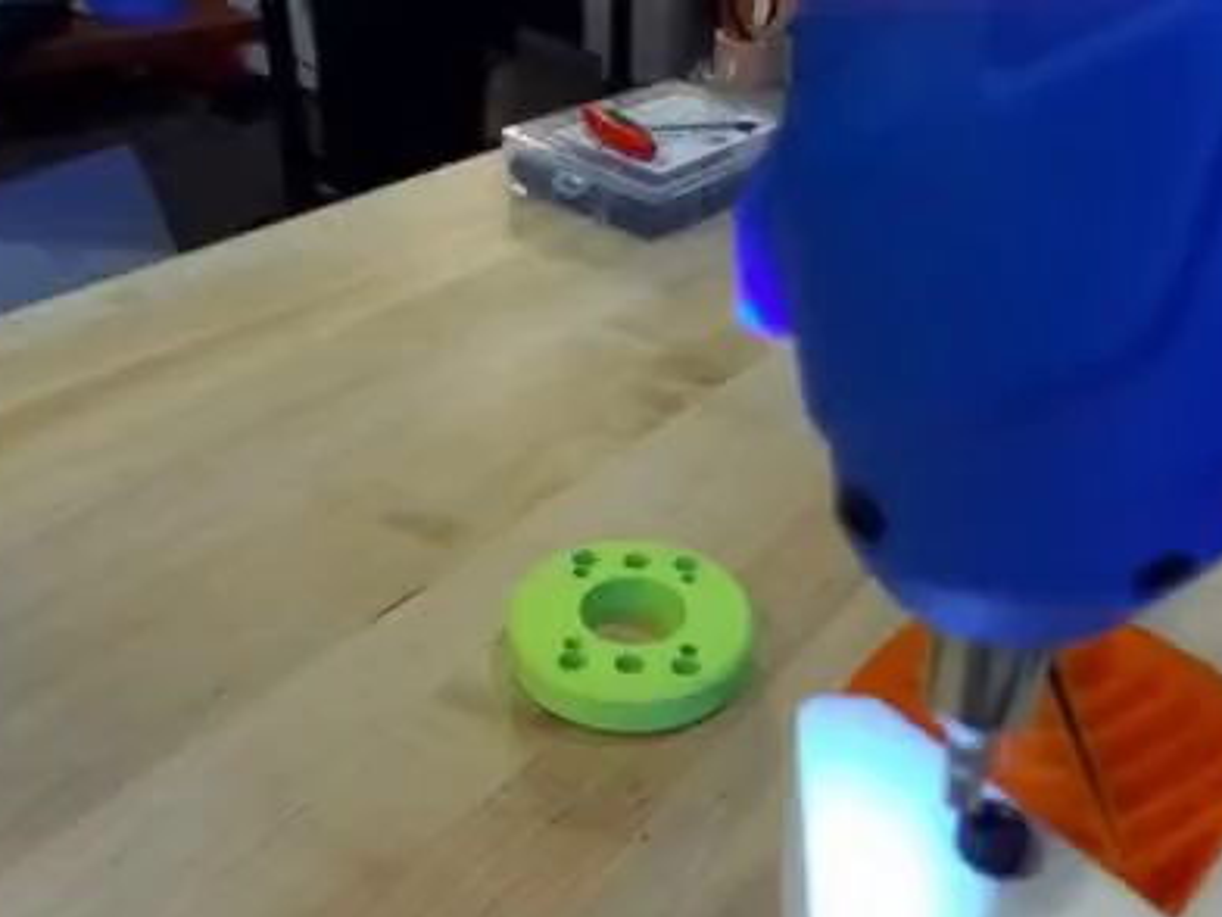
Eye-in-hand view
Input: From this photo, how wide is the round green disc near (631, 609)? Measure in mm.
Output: 86 millimetres.
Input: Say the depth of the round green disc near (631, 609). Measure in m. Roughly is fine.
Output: 0.43 metres.
